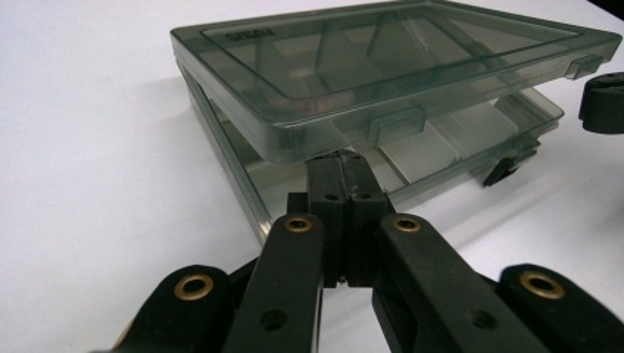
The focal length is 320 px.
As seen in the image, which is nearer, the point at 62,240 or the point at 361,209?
the point at 361,209

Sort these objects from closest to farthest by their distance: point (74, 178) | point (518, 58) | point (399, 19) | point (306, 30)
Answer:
1. point (518, 58)
2. point (74, 178)
3. point (306, 30)
4. point (399, 19)

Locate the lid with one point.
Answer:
[383,59]

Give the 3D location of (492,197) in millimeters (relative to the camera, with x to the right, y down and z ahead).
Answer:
(113, 13, 200)

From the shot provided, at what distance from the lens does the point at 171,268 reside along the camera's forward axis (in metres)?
0.14

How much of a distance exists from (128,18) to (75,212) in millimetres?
174

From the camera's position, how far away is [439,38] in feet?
0.67

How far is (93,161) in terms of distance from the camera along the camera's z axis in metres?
0.17

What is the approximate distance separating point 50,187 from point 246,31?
0.13 metres

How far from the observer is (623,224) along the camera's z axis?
206 mm

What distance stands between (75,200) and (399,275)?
0.533 feet

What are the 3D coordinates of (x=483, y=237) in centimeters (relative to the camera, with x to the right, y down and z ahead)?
(9.8, 3.5, 18.2)

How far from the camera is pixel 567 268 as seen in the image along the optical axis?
178mm

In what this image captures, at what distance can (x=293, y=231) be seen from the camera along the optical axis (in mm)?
70

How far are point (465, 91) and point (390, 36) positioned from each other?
0.11 metres

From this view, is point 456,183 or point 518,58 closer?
point 518,58

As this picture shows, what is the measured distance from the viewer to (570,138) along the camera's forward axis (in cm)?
25.1

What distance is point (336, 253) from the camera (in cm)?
8.0
